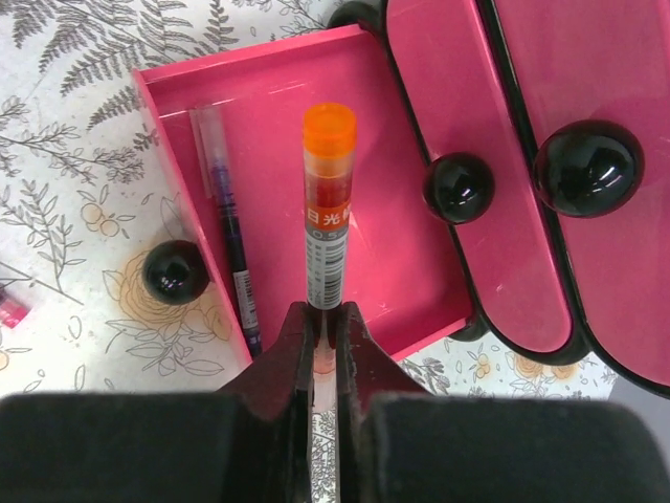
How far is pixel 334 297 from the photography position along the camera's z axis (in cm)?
11.8

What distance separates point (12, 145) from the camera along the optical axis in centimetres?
19.8

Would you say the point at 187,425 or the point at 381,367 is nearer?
the point at 187,425

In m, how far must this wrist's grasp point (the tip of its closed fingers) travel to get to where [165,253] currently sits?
0.09

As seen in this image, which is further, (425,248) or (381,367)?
(425,248)

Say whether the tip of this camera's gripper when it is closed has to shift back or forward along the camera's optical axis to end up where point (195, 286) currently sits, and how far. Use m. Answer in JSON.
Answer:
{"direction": "forward", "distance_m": 0.053}

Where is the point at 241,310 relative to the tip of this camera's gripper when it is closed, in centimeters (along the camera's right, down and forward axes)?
(-4.5, 1.0, 8.1)

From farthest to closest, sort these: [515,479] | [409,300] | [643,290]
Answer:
[409,300] > [643,290] > [515,479]

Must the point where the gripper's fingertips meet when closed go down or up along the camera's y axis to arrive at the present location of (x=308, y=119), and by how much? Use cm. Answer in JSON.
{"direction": "up", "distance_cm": 4.3}

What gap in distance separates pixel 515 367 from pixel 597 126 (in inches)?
9.96

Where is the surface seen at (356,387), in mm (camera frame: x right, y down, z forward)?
(4, 24, 79)

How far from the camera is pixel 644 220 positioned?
0.480ft

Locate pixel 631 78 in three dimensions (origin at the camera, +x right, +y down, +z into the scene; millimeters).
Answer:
(86, -50, 132)

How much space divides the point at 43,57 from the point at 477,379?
325 mm

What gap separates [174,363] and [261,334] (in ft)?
0.15

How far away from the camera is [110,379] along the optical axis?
0.716 ft

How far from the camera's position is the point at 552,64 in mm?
150

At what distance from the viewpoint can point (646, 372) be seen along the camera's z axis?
0.17 metres

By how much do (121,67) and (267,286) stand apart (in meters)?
0.13

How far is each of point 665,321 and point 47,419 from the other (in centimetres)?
18.3

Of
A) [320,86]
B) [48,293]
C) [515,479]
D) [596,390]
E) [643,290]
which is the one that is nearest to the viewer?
[515,479]

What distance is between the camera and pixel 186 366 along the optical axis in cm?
23.5

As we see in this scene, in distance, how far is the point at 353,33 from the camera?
222mm

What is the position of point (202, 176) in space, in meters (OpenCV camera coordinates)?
(-0.066, -0.037, 0.226)

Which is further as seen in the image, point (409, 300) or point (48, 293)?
point (409, 300)

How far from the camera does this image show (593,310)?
17.9 cm

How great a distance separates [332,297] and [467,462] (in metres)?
0.09
